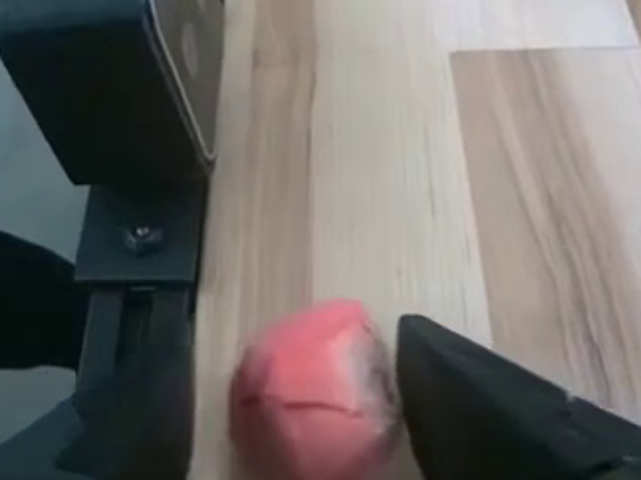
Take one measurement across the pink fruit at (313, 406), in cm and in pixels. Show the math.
Real span ≈ 2.7 cm
Endpoints: (230, 423), (394, 390)
Apparent span = √((394 - 230)² + (423 - 390)²) = 167 px
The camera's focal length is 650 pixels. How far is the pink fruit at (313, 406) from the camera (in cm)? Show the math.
Depth = focal length · real span / apparent span = 650 · 2.7 / 167 = 10.5 cm
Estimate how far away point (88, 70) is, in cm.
10.0
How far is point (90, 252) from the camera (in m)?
0.129
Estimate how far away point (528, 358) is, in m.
0.114
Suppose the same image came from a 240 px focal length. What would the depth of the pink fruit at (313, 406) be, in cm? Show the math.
Depth = focal length · real span / apparent span = 240 · 2.7 / 167 = 3.9 cm
